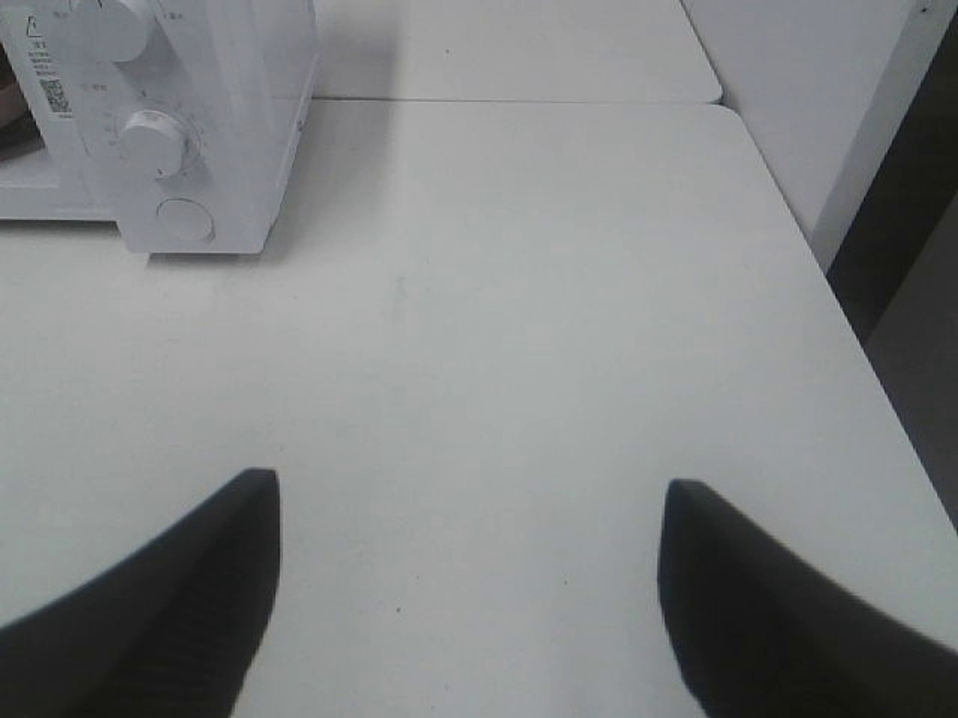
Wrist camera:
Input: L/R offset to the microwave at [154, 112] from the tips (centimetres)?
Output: That's 17.9 cm left.
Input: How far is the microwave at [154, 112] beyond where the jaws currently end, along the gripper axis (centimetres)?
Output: Approximately 35.2 cm.
